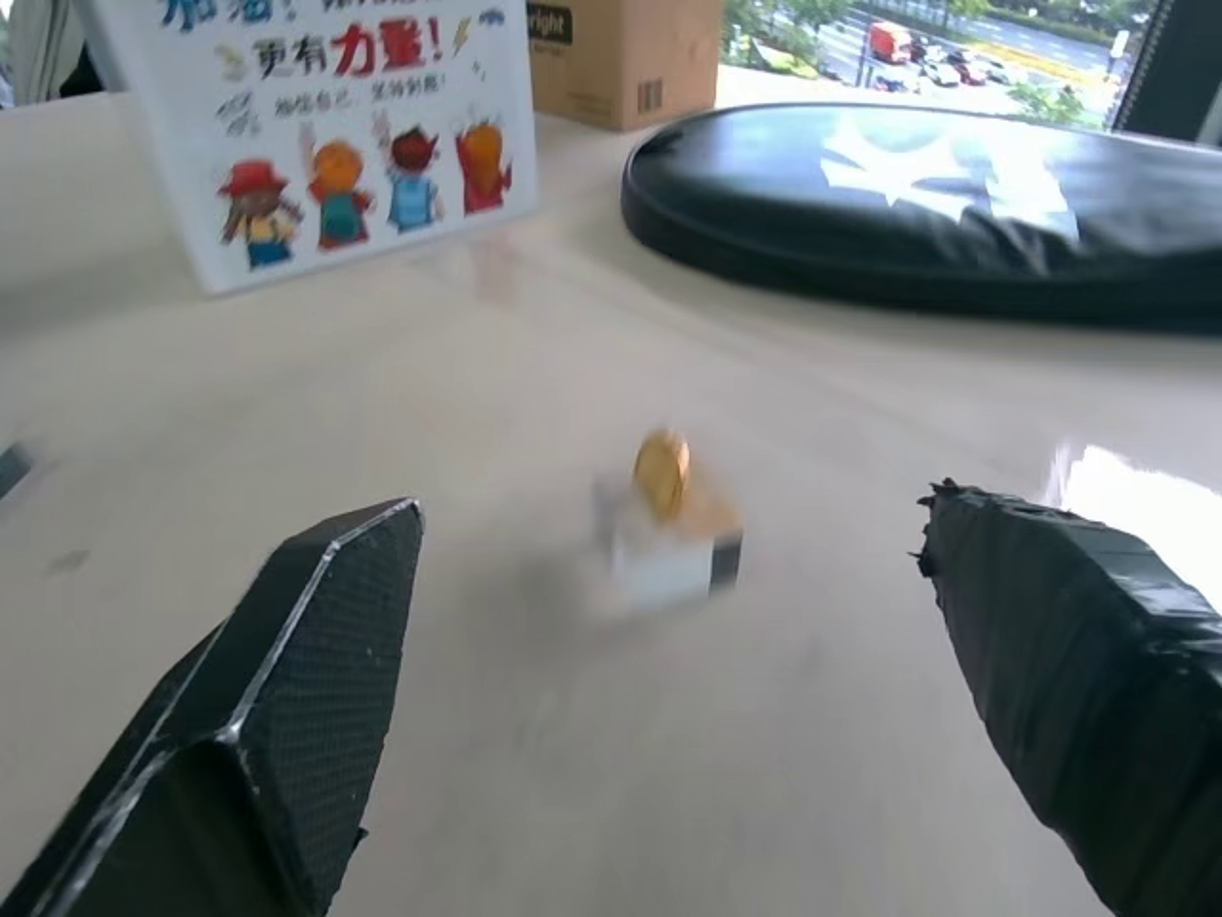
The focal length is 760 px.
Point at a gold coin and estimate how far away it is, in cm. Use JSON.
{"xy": [663, 459], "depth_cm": 19.8}
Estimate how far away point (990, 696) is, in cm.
8.5
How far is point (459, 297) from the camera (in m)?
0.336
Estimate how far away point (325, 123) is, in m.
0.322
